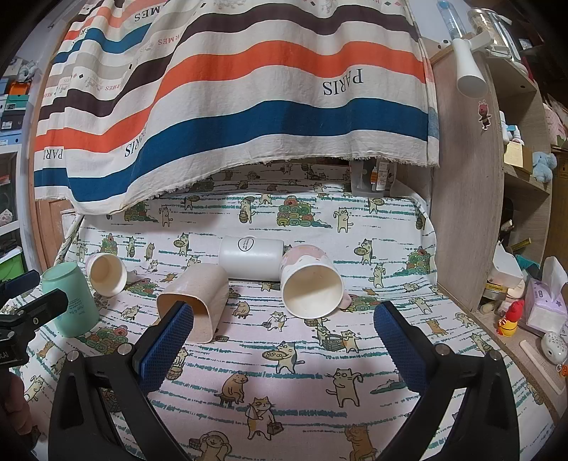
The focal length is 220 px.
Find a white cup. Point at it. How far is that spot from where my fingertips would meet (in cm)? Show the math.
Where the fingertips would meet: pixel (286, 299), depth ~ 12.9 cm
White cup: pixel (247, 258), depth ~ 36.2 cm
Forward = object depth - fingertip depth = 36.2 - 12.9 = 23.3 cm
Right of the fingertips ~ -6.3 cm
Down from the fingertips ~ -0.5 cm
Straight-line distance = sqrt(forward**2 + right**2 + down**2) = sqrt(23.3**2 + (-6.3)**2 + (-0.5)**2) = 24.1 cm
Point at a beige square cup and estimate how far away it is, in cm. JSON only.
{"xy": [202, 285], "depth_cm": 23.9}
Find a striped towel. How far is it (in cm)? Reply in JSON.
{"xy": [160, 96], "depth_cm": 30.2}
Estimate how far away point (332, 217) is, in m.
0.432
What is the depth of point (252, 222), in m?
0.447
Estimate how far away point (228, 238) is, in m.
0.384
